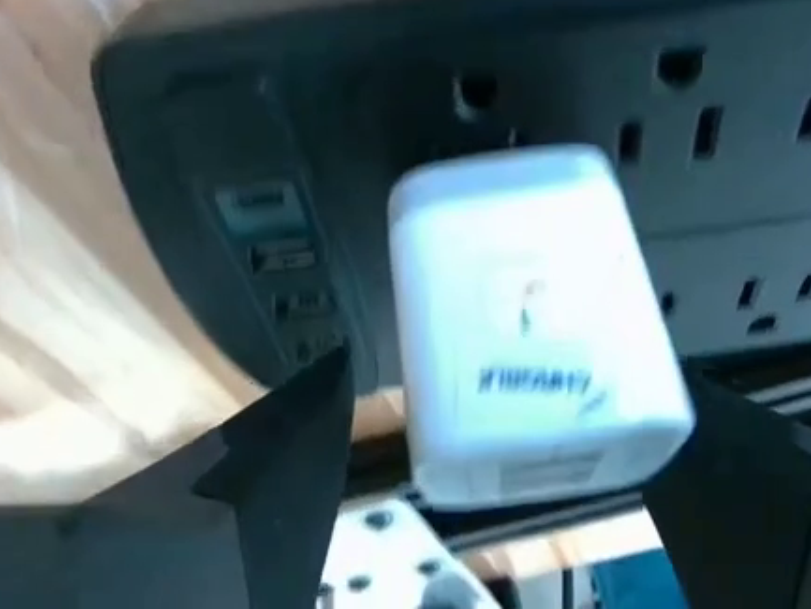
What is the fingertip distance to the white adapter near (527, 319)? No need to be exact.

0.04 m

is it lined up with the black power strip near (808, 103) within 0.04 m or not
(Y/N)

N

